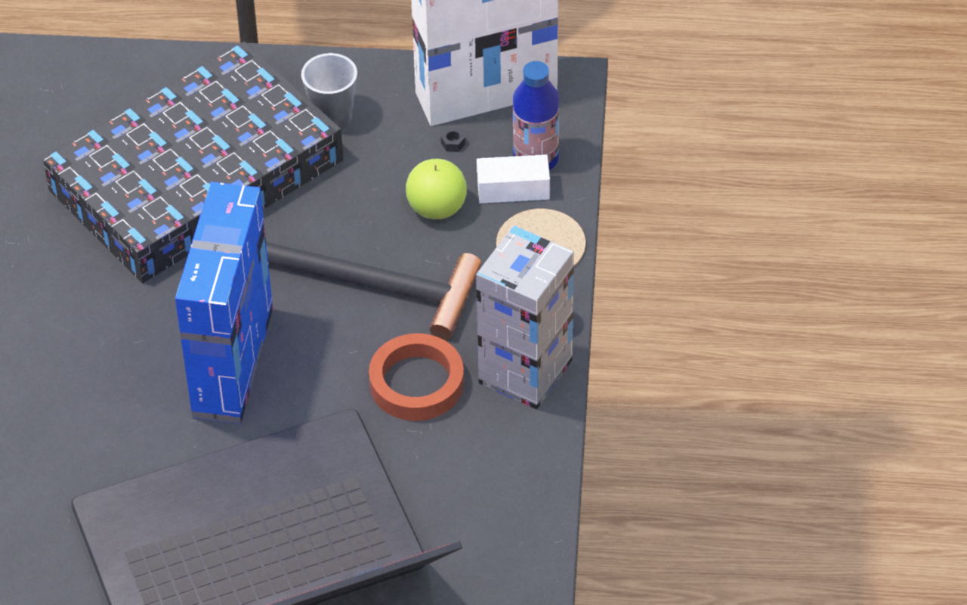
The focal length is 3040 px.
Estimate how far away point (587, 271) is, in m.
3.502
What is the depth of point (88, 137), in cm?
357.1
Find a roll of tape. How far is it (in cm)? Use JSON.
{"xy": [421, 404], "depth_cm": 335.2}
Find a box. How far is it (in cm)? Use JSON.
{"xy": [224, 302], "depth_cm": 320.8}
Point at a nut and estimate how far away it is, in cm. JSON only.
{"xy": [452, 135], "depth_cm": 363.3}
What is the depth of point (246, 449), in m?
3.331
